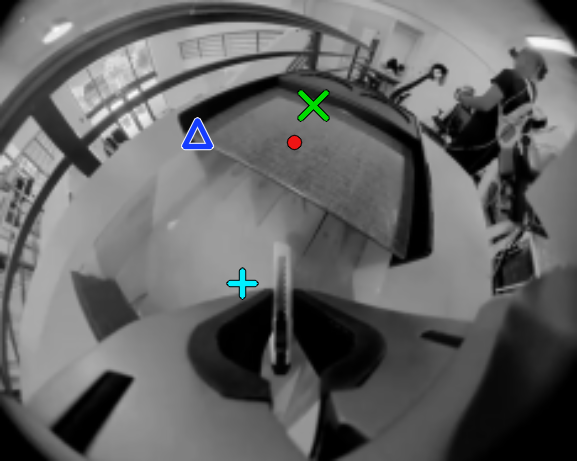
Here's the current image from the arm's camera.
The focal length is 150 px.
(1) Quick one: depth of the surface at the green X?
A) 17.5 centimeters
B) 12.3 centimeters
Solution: B)
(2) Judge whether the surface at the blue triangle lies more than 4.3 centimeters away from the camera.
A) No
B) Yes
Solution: B)
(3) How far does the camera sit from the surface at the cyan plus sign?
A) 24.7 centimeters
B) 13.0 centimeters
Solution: B)
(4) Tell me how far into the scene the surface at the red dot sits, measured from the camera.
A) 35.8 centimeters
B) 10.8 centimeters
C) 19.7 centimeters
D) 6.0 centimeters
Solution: B)
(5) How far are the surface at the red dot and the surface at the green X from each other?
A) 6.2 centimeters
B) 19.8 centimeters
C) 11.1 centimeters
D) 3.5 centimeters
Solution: A)
